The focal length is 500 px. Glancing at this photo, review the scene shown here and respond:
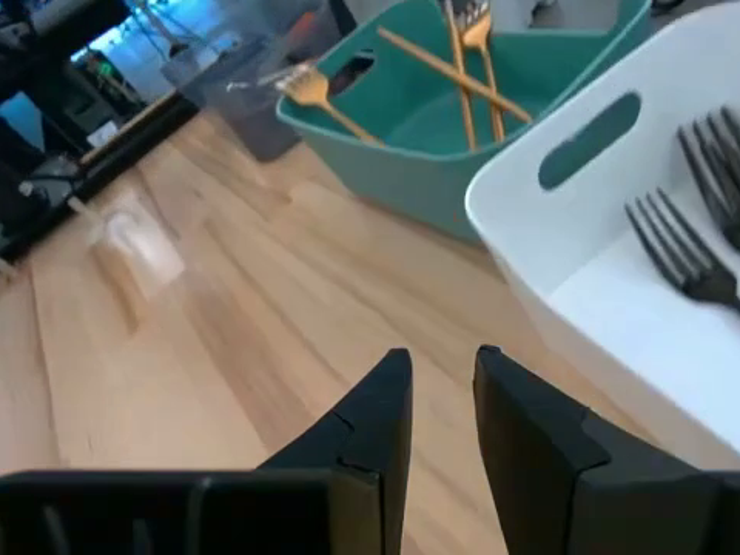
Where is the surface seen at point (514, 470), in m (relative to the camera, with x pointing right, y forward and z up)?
(0.024, 0.082, -0.033)

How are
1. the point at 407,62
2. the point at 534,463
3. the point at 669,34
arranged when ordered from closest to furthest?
the point at 534,463, the point at 669,34, the point at 407,62

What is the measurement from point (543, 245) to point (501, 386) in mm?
143

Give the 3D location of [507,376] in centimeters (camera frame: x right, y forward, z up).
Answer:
(2.5, 8.9, -1.8)

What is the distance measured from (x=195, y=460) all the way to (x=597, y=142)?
0.255 metres

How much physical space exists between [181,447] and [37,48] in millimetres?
452

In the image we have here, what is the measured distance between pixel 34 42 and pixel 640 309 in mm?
586

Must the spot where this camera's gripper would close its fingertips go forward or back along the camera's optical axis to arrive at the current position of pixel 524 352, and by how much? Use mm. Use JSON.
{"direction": "forward", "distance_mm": 115}

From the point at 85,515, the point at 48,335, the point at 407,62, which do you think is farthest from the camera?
the point at 48,335

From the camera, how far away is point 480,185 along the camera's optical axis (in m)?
0.184

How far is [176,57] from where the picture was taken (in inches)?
21.67

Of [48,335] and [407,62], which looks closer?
[407,62]

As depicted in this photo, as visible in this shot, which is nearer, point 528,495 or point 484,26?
point 528,495

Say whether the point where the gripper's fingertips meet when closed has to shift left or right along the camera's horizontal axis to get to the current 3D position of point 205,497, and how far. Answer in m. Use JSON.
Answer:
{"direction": "left", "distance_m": 0.029}

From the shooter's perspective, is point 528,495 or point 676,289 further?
point 676,289

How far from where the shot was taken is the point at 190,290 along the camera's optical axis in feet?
1.275

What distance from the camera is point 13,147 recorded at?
25.29 inches

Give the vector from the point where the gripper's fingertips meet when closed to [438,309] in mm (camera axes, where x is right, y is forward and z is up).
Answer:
(19, 155, 2)

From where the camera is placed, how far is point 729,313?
185 mm

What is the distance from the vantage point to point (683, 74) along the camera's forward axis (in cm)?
19.7

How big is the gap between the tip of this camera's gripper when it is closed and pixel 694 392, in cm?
12.4

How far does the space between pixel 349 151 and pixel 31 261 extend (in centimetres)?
48.9

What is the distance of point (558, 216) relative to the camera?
8.30 inches

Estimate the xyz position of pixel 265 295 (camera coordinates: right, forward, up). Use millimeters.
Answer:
(-69, 341, -12)

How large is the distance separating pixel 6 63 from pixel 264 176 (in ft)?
0.716

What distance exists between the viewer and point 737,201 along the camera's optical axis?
200 mm

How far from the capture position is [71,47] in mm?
925
